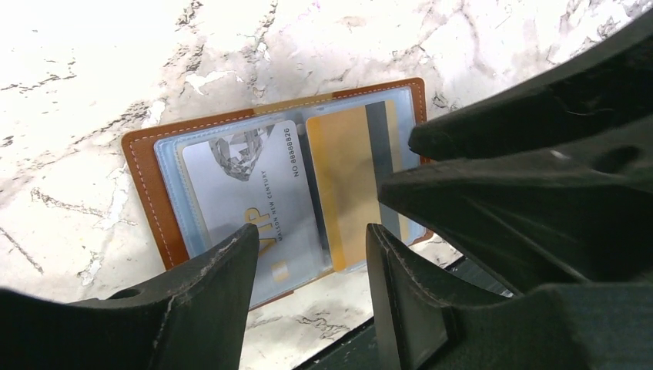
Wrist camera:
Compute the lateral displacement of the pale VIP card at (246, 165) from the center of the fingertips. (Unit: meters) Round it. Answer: 0.03 meters left.
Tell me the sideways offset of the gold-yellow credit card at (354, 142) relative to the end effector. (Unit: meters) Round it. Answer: 0.02 meters right.
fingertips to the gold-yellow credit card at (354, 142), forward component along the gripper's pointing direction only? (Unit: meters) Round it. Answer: ~0.05 meters.
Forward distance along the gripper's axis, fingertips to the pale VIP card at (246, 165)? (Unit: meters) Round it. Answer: ~0.03 meters.
